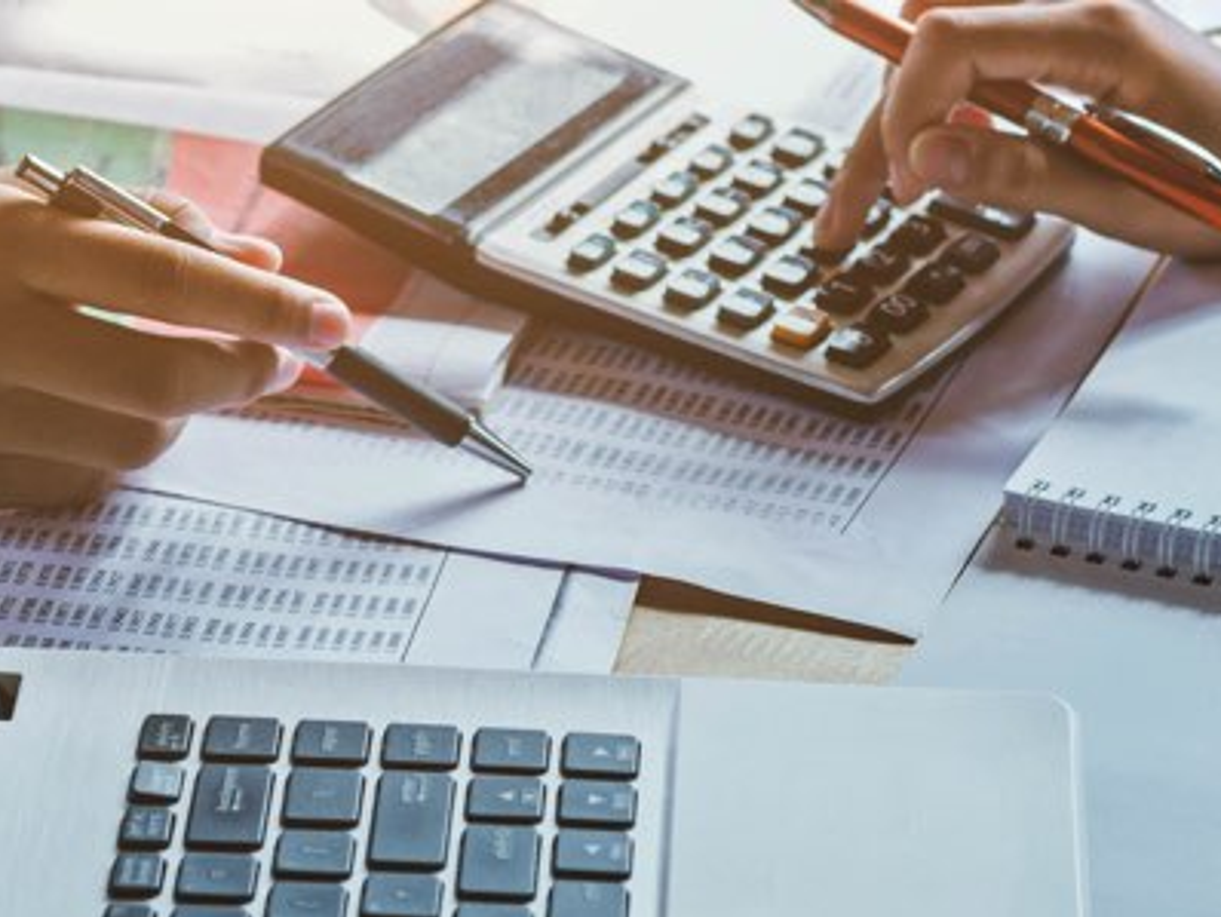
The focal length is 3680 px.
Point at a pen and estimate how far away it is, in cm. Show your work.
Location: (338, 360)
Edges: (26, 157), (529, 470)
Apparent size = sqrt((529 - 26)^2 + (470 - 157)^2) = 592 px
True size: about 13.0 cm
Depth = focal length * true size / apparent size = 3680 * 13.0 / 592 = 80.8 cm
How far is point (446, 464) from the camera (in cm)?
80.8
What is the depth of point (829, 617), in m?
0.75
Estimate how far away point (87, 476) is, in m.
0.80
